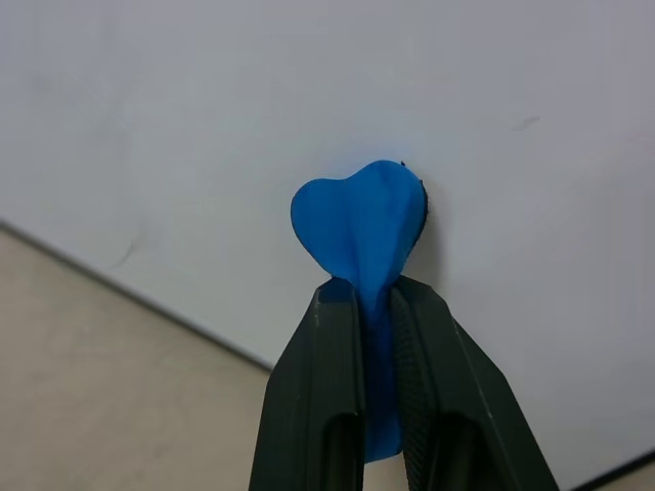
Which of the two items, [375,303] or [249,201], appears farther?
[249,201]

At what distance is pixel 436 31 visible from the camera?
90 millimetres

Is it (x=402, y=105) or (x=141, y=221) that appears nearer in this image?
(x=402, y=105)

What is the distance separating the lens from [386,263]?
9.1 centimetres

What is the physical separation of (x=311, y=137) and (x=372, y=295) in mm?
49

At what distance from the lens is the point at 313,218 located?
0.10 m

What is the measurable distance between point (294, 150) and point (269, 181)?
0.01m

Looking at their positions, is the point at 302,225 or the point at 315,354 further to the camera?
the point at 302,225

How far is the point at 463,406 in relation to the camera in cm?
6.1

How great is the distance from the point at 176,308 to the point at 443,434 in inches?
5.77

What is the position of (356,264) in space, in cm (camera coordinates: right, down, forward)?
(0.8, 0.4, 9.4)

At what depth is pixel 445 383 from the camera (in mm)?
64

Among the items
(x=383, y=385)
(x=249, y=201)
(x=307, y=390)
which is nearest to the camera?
(x=307, y=390)

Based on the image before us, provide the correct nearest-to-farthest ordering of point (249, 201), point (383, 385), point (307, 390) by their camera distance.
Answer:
point (307, 390) → point (383, 385) → point (249, 201)

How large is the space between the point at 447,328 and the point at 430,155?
50mm

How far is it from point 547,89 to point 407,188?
0.124 feet

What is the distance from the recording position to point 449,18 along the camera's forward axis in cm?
8.8

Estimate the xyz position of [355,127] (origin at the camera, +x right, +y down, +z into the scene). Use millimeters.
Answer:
(9, -31, 107)

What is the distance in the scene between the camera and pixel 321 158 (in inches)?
4.50

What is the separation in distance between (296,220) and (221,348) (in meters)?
0.11

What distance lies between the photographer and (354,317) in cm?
7.6

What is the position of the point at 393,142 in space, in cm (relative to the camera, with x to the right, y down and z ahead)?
(1.9, -2.7, 10.6)

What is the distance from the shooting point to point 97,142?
13.5 cm
